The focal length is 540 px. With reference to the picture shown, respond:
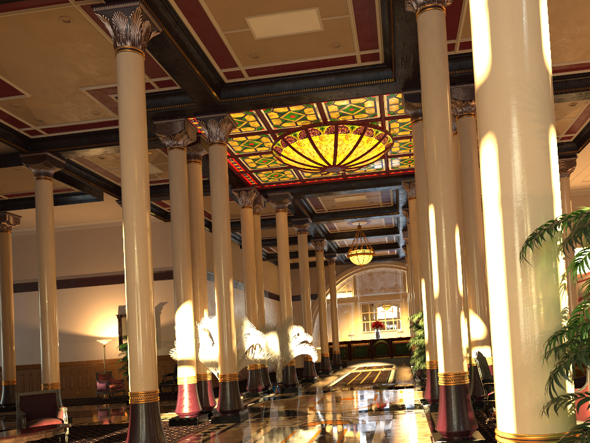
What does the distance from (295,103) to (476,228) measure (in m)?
4.12

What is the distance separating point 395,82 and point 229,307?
5.06m

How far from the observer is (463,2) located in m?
8.40

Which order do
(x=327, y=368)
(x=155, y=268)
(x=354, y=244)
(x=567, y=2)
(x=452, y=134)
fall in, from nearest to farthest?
(x=452, y=134), (x=567, y=2), (x=155, y=268), (x=327, y=368), (x=354, y=244)

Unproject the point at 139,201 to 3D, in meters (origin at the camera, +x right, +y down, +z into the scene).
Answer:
(-2.00, -0.23, 7.31)

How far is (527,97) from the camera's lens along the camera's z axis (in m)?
2.45

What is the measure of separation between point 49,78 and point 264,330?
26.2 feet

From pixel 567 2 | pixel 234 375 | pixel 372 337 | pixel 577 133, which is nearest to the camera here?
pixel 567 2

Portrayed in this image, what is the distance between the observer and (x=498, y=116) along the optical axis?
249 cm

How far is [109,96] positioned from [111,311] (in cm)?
1091

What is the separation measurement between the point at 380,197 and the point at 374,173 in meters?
2.82

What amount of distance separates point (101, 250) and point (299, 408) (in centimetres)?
1197

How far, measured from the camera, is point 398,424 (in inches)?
316

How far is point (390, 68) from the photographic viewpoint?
1006 cm

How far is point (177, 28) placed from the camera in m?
8.75

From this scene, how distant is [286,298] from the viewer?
15.8m

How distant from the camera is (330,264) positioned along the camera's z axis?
27479mm

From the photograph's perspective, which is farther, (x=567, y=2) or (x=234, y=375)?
(x=234, y=375)

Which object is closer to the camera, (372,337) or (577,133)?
(577,133)

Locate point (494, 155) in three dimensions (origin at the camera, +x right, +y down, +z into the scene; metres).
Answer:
(0.90, -0.30, 2.48)

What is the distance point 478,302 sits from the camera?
939 centimetres

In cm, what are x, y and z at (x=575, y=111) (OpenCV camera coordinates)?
(632, -247, 1238)
